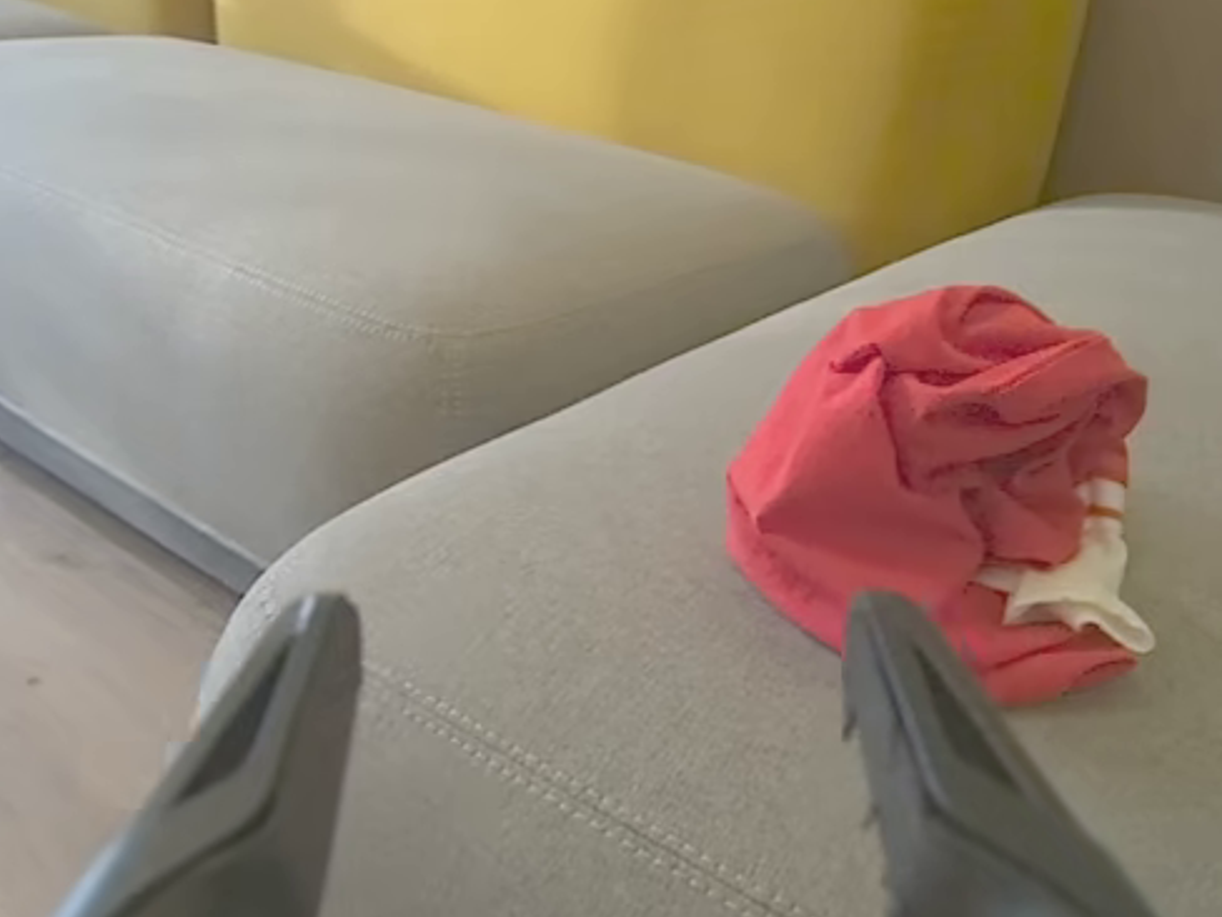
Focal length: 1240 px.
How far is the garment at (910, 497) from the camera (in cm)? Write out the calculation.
Real size ≈ 14.6 cm
Opposite edges: (728, 505), (1128, 489)
Size in the image = √((1128 − 728)² + (505 − 489)²) = 400 px
Distance from the camera = focal length × real size ÷ size in the image = 1240 × 14.6 ÷ 400 = 45.3 cm
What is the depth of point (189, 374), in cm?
93.2
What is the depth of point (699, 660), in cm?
45.9
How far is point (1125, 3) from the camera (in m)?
1.248
